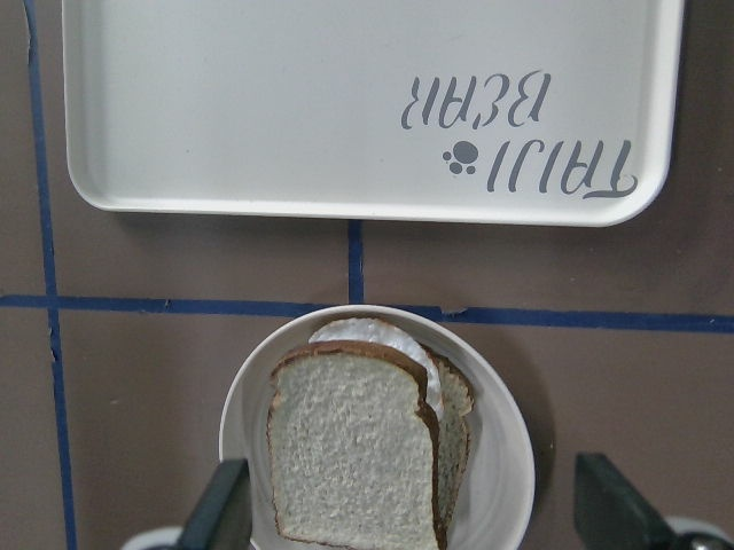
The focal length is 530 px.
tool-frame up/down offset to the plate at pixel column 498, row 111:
134 mm up
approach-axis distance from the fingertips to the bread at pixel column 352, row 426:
137 mm
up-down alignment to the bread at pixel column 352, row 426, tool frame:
44 mm down
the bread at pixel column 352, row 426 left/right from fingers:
22 mm to the left
